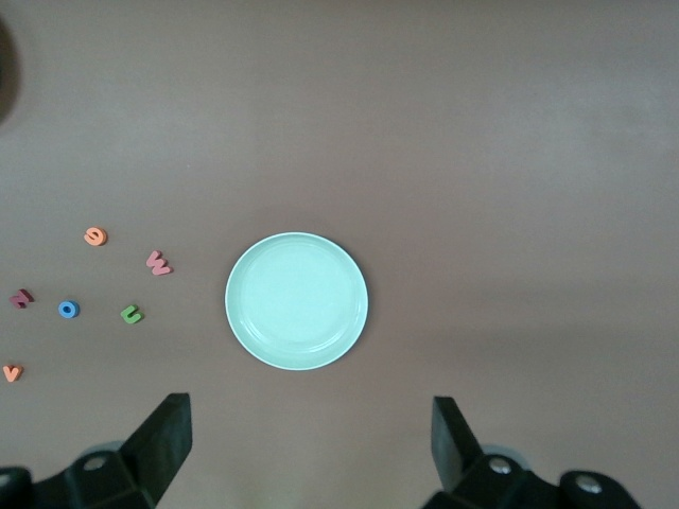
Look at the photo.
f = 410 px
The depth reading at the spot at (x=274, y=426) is 62.9 centimeters.
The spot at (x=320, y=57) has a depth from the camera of 53.9 centimeters.
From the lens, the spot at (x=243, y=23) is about 53.3 centimeters away.
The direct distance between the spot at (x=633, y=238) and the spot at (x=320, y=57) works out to 49.9 centimeters.
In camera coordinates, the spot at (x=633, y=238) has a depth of 57.1 centimeters.
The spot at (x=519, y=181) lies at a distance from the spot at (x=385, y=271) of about 22.1 centimeters.
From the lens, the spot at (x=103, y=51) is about 54.2 centimeters away.
